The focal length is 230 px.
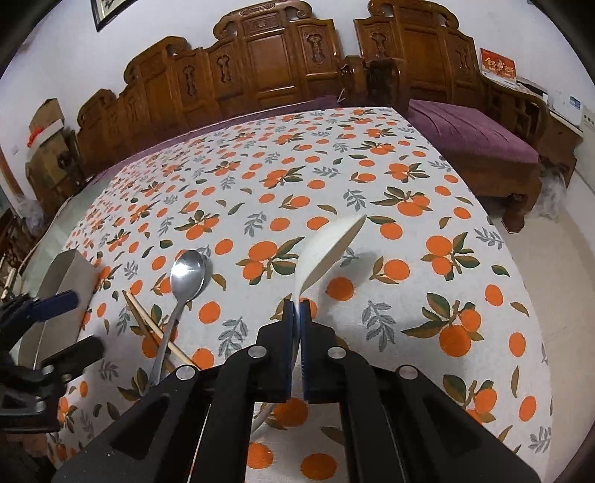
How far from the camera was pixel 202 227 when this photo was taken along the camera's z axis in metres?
0.256

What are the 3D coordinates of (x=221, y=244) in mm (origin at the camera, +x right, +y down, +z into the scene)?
(-77, -6, 230)

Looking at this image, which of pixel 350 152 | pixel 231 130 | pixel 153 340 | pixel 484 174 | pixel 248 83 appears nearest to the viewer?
pixel 153 340

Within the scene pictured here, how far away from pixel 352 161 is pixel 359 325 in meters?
0.230

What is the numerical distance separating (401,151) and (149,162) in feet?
2.063

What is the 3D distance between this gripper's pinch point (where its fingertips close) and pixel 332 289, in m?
0.053

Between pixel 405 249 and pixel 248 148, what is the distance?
1.093ft

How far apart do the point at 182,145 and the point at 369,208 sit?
55.0cm

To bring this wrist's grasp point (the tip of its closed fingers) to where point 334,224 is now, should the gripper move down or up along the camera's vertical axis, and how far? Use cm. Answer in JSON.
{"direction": "up", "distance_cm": 5.1}

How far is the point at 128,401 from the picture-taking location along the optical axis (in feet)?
0.418

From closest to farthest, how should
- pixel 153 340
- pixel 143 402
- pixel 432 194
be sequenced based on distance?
pixel 143 402
pixel 153 340
pixel 432 194

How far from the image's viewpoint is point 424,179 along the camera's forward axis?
244 mm

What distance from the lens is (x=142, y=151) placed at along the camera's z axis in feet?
3.698

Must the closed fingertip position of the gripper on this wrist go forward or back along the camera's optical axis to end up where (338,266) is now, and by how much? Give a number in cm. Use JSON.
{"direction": "forward", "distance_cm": 5.8}

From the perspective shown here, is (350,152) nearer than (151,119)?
Yes

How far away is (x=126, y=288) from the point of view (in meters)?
0.216

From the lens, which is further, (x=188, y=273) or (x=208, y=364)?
(x=188, y=273)

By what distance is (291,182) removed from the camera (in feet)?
0.919

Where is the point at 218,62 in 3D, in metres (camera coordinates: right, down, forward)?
(-0.416, -1.004, 0.858)

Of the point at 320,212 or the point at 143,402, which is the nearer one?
the point at 143,402

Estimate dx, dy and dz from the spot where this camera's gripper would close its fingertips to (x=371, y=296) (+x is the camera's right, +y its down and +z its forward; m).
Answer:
(0.056, -0.002, 0.034)

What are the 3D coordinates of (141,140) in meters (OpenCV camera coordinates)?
(-1.030, -0.733, 1.134)

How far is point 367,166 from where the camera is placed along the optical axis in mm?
280

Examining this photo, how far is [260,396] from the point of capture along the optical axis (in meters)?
0.064

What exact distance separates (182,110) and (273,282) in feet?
4.414

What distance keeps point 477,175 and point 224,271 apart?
808mm

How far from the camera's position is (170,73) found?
0.877 meters
